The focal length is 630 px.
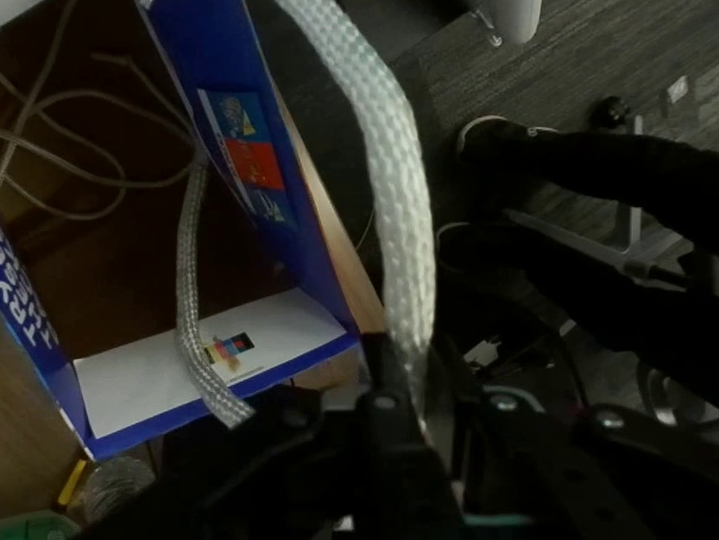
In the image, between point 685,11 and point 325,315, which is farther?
point 685,11

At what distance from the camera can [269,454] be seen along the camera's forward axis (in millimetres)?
107

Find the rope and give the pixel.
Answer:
[398,174]

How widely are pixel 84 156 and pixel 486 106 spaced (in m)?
1.150

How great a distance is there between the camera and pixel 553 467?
0.102 m

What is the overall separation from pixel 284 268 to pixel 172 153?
0.529 ft

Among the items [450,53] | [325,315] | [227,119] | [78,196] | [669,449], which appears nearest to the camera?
[669,449]

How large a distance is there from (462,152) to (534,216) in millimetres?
225

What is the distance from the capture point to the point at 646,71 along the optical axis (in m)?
1.662

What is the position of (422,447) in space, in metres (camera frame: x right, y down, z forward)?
(0.010, 0.030, 0.106)

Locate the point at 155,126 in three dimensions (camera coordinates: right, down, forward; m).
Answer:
(-0.161, -0.114, 0.491)

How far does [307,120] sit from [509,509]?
1219mm

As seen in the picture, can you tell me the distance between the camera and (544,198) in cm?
162.1

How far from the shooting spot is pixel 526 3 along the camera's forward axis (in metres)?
0.425

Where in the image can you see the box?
[292,325]

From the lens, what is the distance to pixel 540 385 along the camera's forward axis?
107.3cm

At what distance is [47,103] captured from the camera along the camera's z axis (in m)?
0.441

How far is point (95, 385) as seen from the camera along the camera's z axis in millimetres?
342

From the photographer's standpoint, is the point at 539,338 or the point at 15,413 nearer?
the point at 15,413
